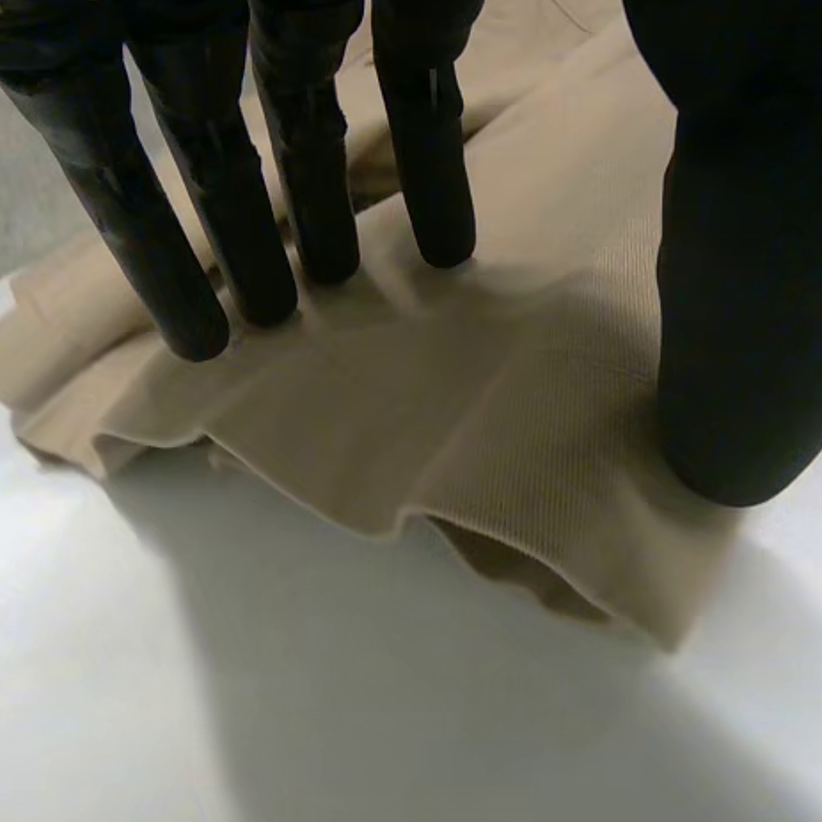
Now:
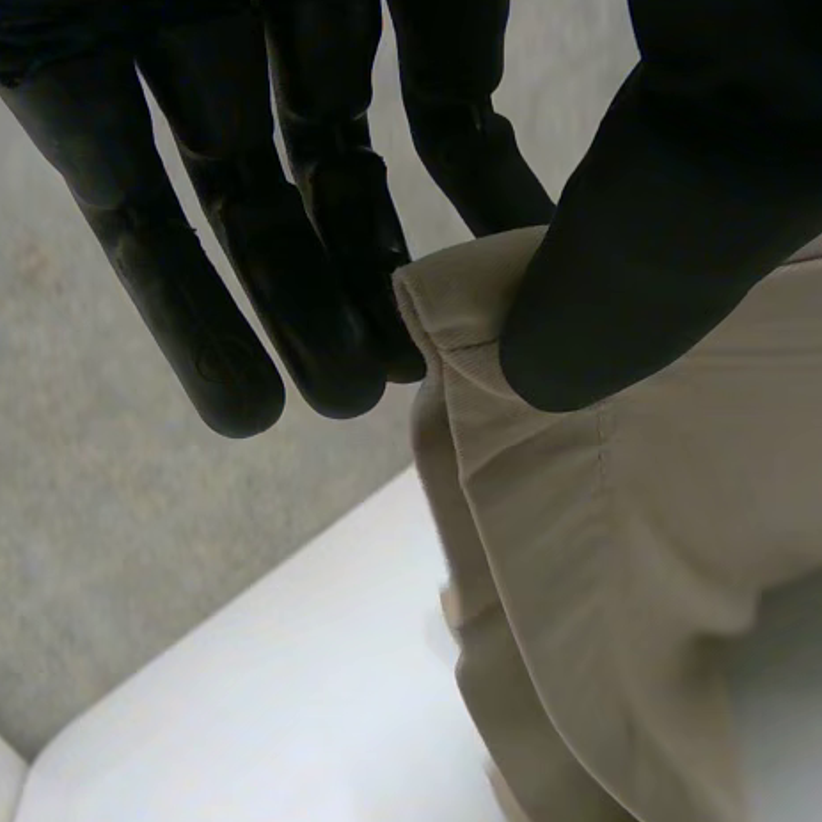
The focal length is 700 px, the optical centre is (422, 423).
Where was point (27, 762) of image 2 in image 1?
out of view
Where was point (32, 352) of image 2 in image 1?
out of view
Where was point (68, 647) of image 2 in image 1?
out of view
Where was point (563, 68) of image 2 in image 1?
out of view
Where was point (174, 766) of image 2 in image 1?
out of view
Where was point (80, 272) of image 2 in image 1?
out of view
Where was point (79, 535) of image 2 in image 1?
out of view
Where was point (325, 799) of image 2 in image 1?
out of view
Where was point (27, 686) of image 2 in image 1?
out of view
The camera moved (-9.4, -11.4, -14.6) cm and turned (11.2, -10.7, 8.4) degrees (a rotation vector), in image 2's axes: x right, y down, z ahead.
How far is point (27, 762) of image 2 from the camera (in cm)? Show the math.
Match in image 1: out of view, so can't triangulate
Depth ~ 71.7 cm
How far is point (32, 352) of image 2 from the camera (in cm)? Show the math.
Match in image 1: out of view, so can't triangulate
Depth ~ 69.3 cm
